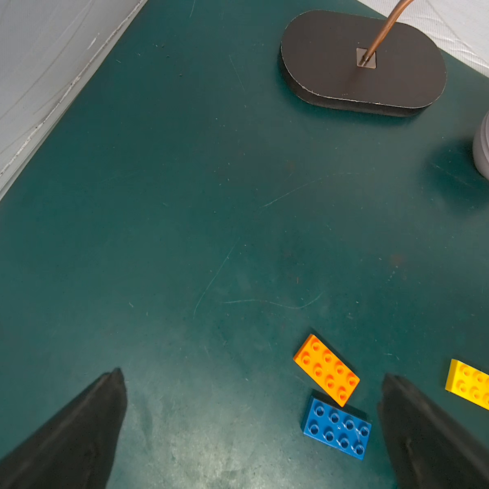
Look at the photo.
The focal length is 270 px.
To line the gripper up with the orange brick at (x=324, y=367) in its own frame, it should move 7.2 cm to the right and 15.2 cm down.
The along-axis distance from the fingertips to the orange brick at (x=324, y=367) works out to 13.5 cm.
